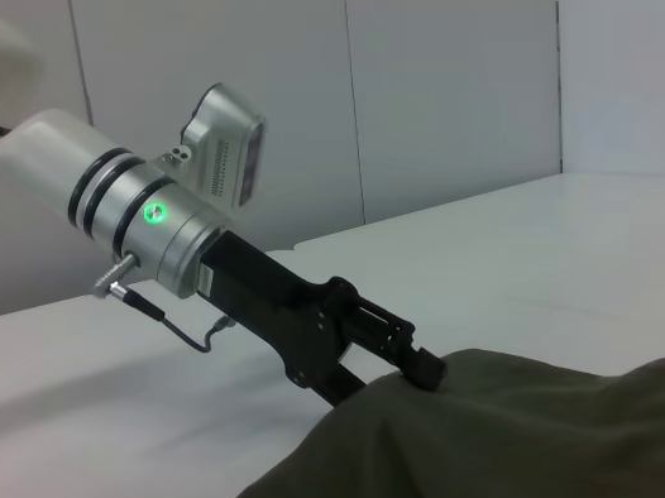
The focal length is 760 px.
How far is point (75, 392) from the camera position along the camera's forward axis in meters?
0.607

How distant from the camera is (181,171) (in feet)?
1.828

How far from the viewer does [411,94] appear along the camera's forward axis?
1.227 meters

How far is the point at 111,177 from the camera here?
0.483 metres

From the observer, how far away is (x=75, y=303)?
0.872m

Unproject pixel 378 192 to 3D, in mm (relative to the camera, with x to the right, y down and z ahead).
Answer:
(74, -91, 1229)

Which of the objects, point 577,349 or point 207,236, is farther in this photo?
point 577,349

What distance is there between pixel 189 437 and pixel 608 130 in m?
1.014

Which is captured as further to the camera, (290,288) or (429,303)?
(429,303)

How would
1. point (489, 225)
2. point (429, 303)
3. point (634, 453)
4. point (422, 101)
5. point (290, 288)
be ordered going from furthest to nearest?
1. point (422, 101)
2. point (489, 225)
3. point (429, 303)
4. point (290, 288)
5. point (634, 453)

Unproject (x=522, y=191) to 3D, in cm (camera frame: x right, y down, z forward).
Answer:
(31.5, -9.6, 127.8)

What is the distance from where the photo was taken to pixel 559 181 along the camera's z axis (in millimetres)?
1320

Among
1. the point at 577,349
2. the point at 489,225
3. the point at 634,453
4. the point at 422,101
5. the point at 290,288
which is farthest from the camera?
the point at 422,101

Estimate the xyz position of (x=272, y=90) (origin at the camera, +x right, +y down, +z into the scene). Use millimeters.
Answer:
(-87, -231, 1108)

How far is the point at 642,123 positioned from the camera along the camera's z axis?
123.6 centimetres

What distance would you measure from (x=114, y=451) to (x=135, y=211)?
15.7cm

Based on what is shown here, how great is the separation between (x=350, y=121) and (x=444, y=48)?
206 mm

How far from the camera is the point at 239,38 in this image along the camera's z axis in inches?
42.21

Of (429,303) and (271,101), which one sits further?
(271,101)

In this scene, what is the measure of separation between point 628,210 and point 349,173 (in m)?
0.406

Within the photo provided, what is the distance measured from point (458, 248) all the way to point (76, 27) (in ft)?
1.812

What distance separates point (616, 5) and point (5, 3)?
0.902 metres

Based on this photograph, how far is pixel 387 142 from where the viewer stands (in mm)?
1221
